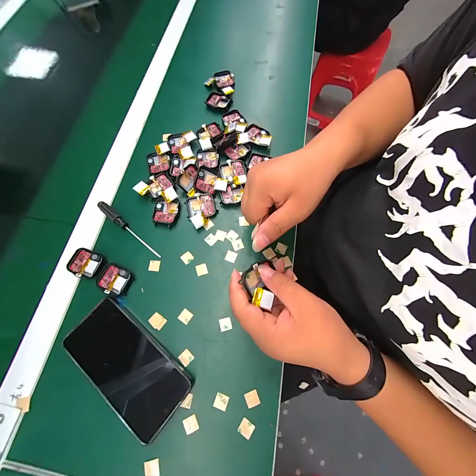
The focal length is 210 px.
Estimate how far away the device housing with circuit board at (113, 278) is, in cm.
29.3
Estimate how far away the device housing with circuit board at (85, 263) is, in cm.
29.9
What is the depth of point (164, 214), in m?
0.320
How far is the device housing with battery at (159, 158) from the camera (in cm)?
35.2
